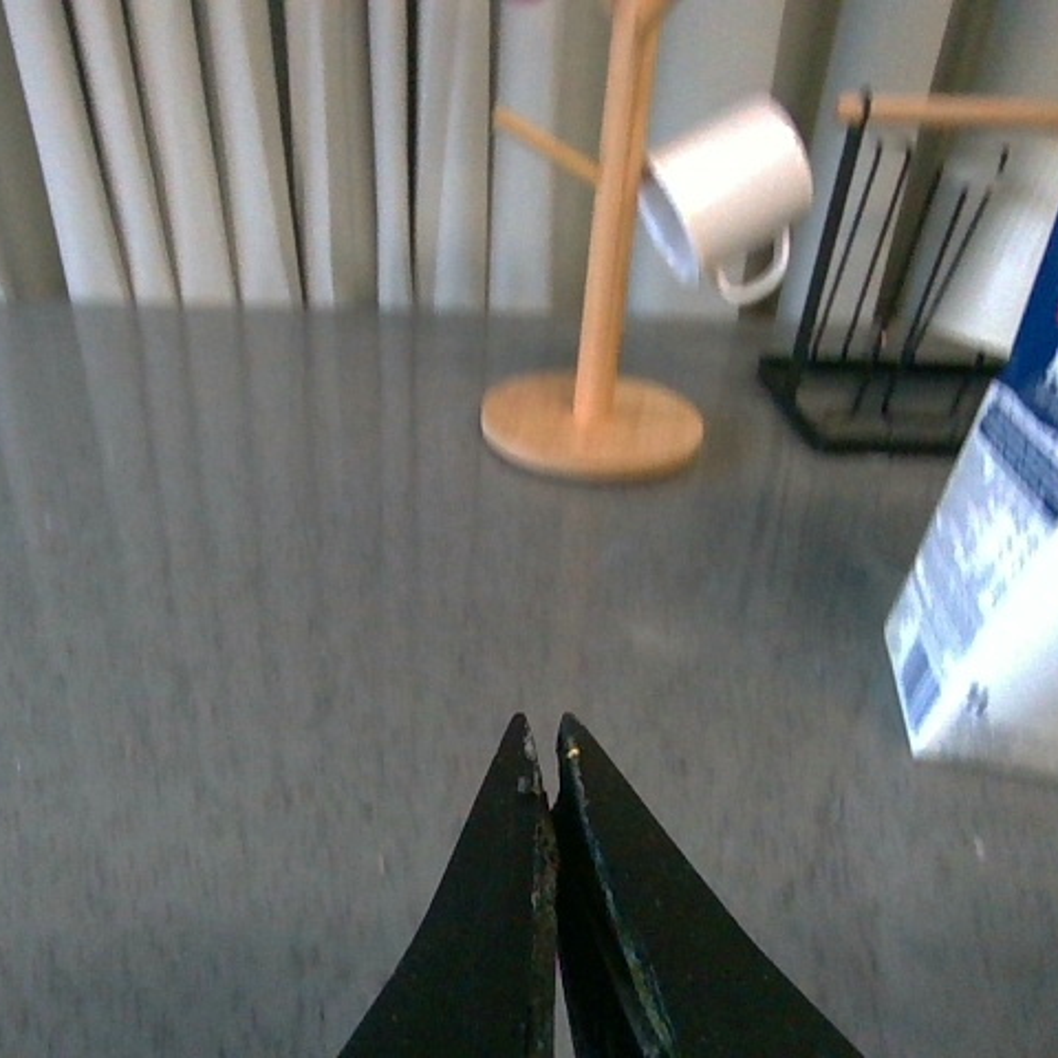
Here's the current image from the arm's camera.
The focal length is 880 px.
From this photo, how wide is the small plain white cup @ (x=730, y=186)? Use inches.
3.4 inches
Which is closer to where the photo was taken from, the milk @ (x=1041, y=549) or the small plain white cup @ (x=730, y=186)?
The milk
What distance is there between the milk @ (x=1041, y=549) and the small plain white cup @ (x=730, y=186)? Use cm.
24.6 centimetres
